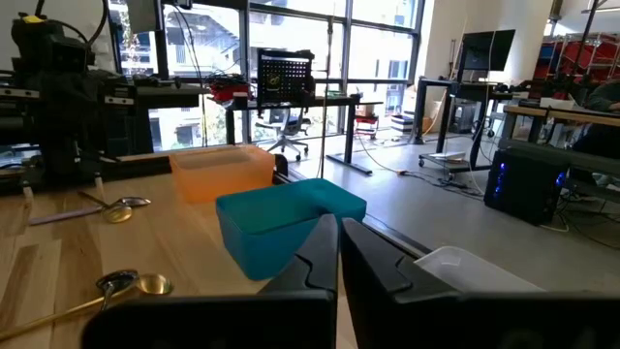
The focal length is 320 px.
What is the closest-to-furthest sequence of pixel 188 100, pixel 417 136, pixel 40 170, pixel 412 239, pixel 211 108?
pixel 40 170 < pixel 188 100 < pixel 412 239 < pixel 211 108 < pixel 417 136

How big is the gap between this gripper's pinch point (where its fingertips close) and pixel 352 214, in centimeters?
31.0

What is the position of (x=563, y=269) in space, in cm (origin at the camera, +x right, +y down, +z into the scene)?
(149.3, 56.8, 187.9)

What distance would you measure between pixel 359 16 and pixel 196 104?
3.778 meters

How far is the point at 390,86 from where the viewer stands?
4863 millimetres

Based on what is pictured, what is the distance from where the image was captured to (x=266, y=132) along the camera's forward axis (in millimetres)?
3817

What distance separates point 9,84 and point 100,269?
0.294m

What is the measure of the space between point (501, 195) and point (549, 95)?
45.26 inches

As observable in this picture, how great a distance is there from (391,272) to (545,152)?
3003 millimetres

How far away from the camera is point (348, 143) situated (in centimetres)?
360.0

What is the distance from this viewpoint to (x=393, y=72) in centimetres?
480.1

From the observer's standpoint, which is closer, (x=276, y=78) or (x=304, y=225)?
(x=304, y=225)

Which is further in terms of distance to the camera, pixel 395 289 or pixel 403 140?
pixel 403 140

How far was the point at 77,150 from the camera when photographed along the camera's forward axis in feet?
1.989

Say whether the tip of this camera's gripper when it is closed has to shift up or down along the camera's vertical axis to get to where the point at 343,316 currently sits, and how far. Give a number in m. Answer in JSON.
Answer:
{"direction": "down", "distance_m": 0.128}

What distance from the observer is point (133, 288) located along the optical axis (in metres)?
0.342

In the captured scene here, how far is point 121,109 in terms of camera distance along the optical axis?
1.724 ft

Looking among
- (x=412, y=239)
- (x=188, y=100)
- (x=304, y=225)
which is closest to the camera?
(x=304, y=225)

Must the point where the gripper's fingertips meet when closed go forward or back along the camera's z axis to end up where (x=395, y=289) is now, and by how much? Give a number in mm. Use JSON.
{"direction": "back", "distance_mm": 49}

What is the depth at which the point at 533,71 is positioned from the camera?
3.529 metres

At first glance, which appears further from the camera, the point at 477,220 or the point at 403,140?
the point at 403,140

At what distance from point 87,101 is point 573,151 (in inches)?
121.86

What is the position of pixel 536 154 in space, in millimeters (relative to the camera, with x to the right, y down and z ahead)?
(1731, -160, 2449)

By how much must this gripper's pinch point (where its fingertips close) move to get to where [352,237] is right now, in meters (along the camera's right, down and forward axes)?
(-0.001, -0.002, -0.023)

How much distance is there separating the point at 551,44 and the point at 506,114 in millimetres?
1526

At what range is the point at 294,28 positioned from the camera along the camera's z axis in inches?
148.94

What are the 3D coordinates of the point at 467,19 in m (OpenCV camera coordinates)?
(1.953, -2.001, 4.021)
